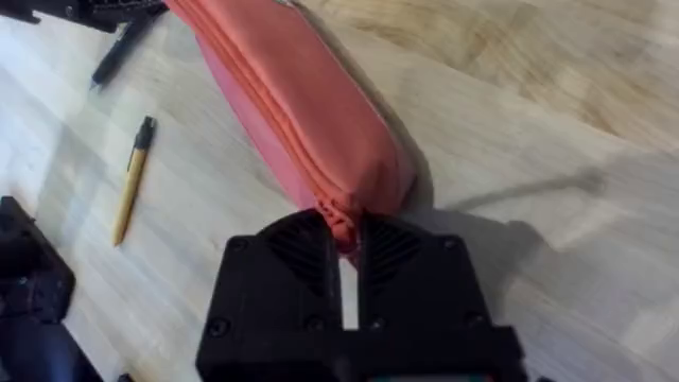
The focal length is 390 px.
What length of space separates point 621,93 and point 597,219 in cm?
6.4

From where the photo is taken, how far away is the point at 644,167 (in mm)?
191

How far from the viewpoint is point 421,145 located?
0.25 m

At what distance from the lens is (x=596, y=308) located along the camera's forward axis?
202mm

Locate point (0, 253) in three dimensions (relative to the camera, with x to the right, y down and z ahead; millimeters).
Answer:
(-411, 80, 464)

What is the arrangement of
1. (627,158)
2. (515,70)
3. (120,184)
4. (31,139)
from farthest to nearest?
(31,139), (120,184), (515,70), (627,158)

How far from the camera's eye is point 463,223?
0.24m

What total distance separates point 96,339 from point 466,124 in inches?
18.46

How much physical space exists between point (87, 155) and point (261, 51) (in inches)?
13.38

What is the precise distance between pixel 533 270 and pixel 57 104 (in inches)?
21.46

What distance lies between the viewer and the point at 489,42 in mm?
226

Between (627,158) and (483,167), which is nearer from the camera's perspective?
(627,158)

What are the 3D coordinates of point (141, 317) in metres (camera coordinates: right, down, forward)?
(-0.210, 0.137, 0.401)

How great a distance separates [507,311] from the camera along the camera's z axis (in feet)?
0.73

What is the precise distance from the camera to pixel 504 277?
22.4cm

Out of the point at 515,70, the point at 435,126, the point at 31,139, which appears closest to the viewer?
the point at 515,70

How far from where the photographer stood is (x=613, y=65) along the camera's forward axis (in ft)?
0.65

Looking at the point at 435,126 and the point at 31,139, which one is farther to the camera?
the point at 31,139

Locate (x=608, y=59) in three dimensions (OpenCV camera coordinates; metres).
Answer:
(0.135, -0.064, 0.197)

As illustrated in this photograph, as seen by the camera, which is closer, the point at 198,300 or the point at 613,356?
the point at 613,356

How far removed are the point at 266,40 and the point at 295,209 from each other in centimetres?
12.5

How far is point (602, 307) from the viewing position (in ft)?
0.66

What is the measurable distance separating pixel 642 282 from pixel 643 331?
0.02m
